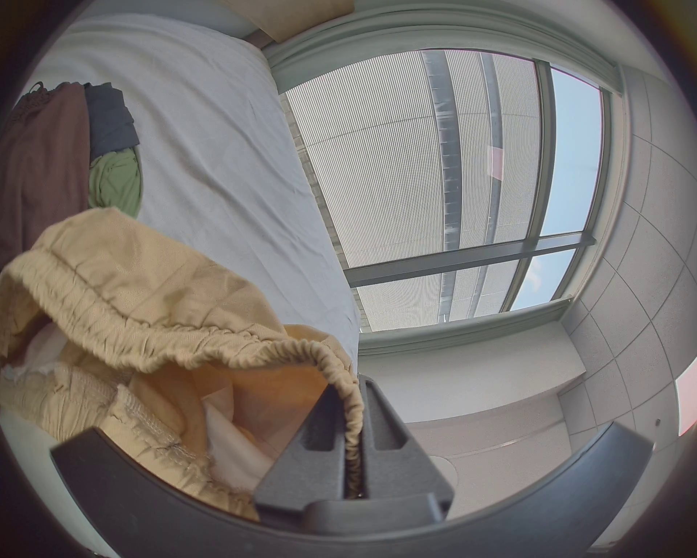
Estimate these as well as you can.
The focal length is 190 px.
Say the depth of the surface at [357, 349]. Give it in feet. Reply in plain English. 4.6ft or so.
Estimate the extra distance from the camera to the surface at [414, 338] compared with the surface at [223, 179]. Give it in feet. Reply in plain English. 4.8ft.
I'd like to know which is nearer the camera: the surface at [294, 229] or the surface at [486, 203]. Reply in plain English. The surface at [294, 229] is in front.
